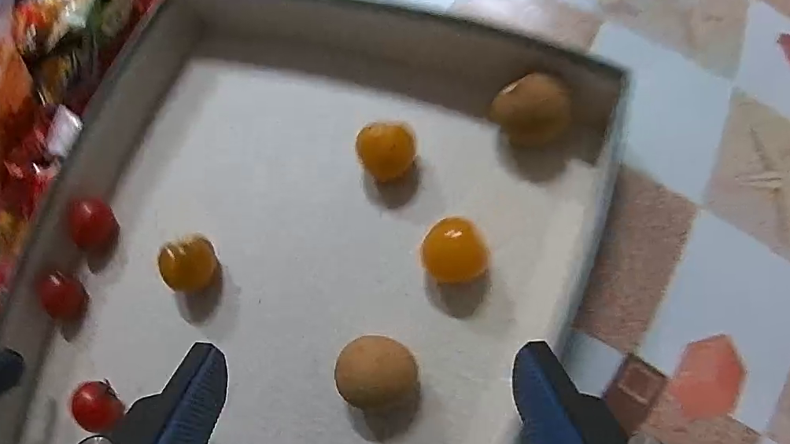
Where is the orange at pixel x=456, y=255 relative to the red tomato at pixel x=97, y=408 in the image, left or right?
Right
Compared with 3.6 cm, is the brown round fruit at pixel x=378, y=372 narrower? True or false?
True
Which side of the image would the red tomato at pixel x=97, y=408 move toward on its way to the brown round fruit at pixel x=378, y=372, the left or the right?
Right
